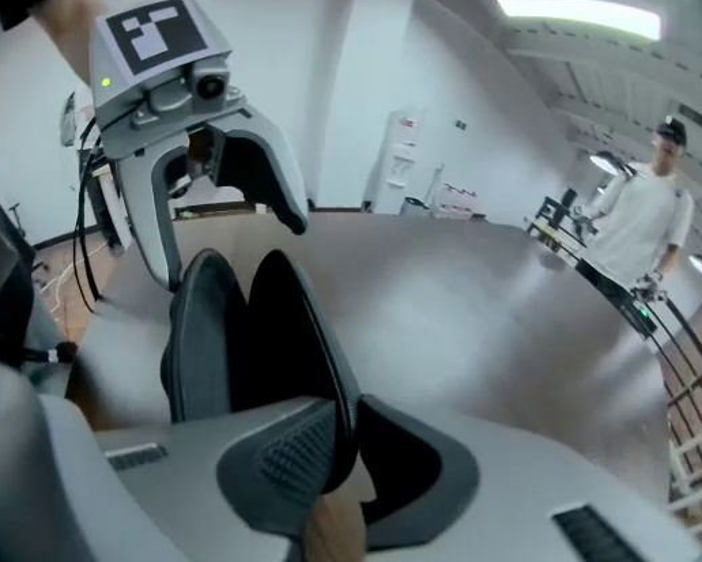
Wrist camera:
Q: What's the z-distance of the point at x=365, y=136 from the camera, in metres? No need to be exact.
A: 1.79 m
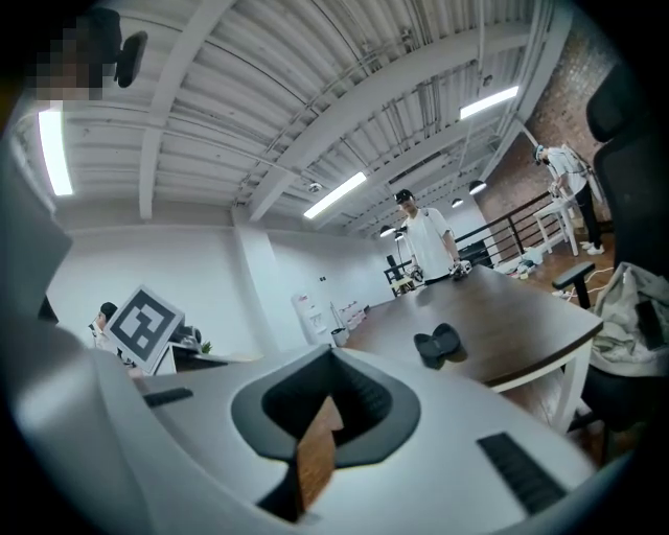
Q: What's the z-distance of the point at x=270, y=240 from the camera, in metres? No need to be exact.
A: 2.98 m
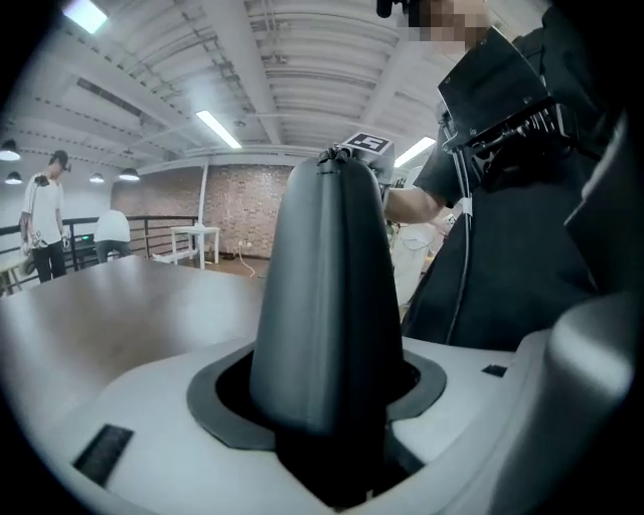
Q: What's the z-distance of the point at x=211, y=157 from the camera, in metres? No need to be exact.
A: 3.16 m
